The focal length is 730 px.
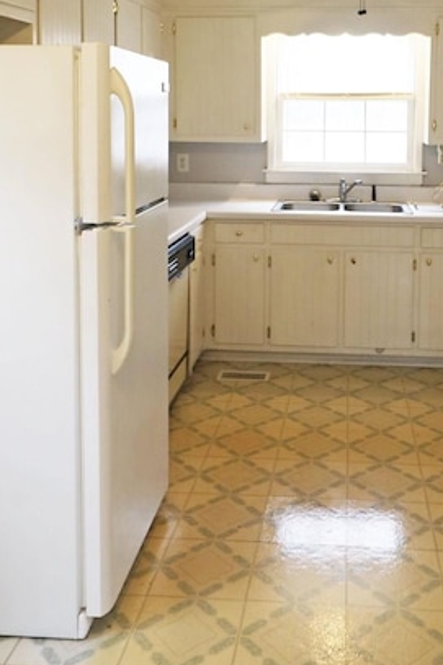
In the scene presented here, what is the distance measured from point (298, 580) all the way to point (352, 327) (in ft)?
6.52

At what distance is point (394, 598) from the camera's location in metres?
2.52

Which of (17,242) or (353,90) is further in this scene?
(353,90)

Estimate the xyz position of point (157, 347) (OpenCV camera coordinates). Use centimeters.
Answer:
(-22, 3, 268)

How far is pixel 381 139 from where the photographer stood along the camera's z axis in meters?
4.61

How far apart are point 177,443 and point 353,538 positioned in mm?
1040

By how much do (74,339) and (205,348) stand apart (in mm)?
2501

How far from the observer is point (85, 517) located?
2.26m

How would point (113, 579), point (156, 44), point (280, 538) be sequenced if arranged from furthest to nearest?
point (156, 44)
point (280, 538)
point (113, 579)

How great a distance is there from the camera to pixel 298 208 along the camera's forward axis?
450cm

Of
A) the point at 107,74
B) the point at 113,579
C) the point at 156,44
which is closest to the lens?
the point at 107,74

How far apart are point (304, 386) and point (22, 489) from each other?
7.21 feet

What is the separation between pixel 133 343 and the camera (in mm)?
2360

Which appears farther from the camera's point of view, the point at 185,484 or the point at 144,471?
the point at 185,484

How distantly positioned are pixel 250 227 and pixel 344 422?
1.25m

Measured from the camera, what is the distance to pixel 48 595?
2.35m

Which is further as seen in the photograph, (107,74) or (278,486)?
(278,486)

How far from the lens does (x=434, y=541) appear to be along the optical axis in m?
2.78

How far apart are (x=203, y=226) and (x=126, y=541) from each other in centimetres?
220

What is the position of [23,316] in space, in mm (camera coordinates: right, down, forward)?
(-537, -62, 2111)

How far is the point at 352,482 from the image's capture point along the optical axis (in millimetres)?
3193

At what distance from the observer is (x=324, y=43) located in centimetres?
449

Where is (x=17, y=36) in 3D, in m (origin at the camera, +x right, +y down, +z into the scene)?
(-0.79, -1.13, 2.71)
